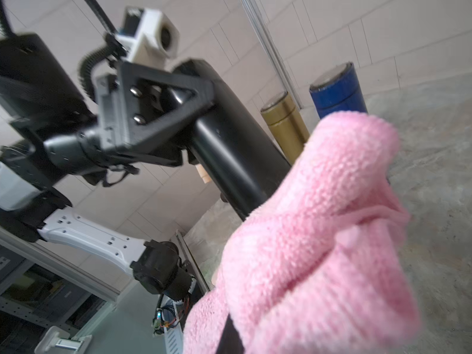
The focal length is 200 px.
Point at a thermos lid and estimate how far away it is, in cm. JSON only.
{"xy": [279, 106], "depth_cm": 36.8}
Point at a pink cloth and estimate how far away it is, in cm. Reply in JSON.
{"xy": [312, 290], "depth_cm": 5.5}
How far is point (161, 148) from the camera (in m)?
0.176
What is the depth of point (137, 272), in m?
0.399
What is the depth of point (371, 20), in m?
0.505
